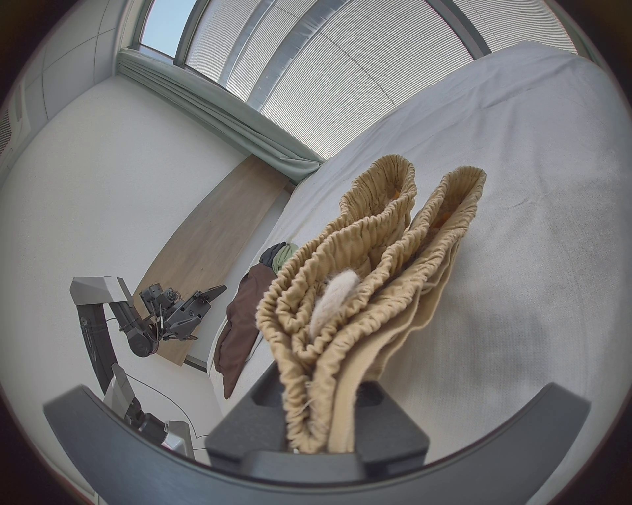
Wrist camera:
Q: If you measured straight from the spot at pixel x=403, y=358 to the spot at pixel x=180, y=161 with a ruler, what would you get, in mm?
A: Around 1472 mm.
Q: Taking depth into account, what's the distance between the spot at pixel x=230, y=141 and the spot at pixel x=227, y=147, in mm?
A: Somewhere around 53 mm.
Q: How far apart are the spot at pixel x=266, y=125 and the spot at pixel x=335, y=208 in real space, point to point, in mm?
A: My estimate is 1003 mm.
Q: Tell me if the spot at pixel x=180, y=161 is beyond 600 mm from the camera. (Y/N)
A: Y.
